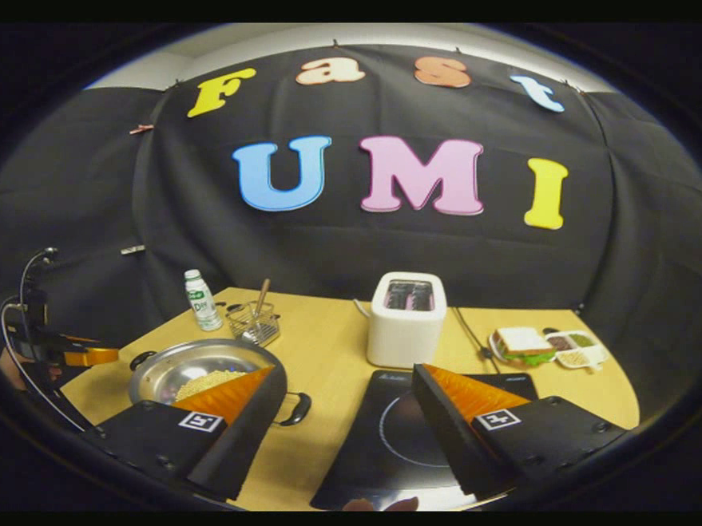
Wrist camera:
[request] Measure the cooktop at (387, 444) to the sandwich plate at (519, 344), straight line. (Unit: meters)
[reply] 0.332 m
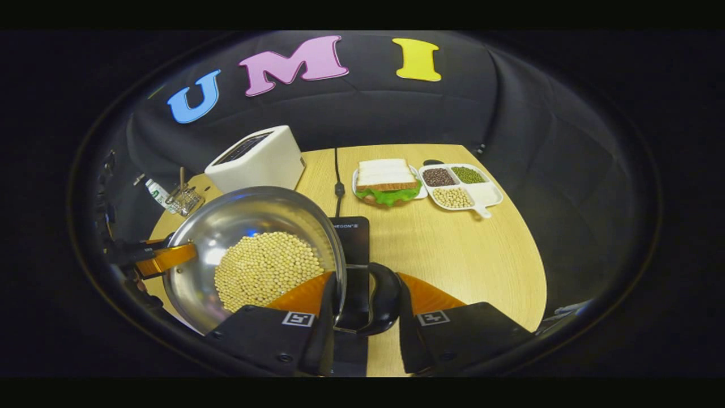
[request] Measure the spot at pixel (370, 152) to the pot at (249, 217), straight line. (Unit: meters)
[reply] 0.341 m
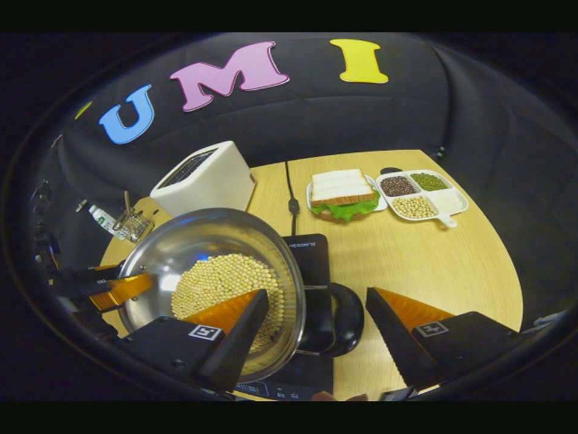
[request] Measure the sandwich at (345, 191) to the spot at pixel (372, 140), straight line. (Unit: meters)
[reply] 0.416 m
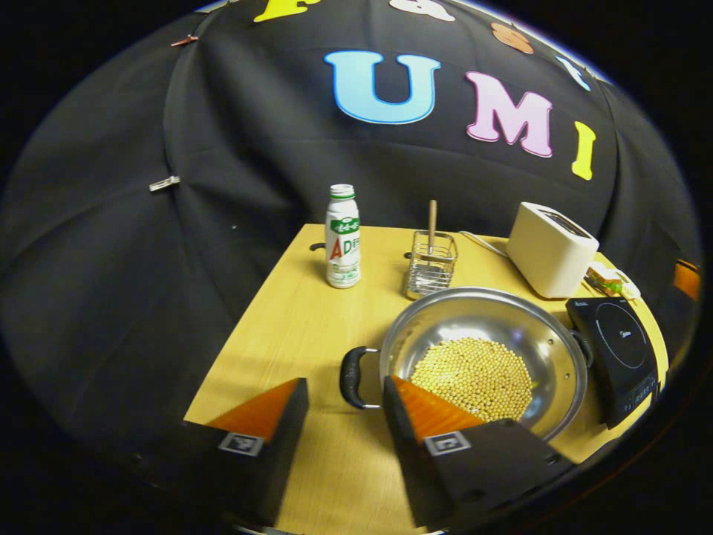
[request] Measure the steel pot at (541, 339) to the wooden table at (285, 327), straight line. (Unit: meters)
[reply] 0.394 m
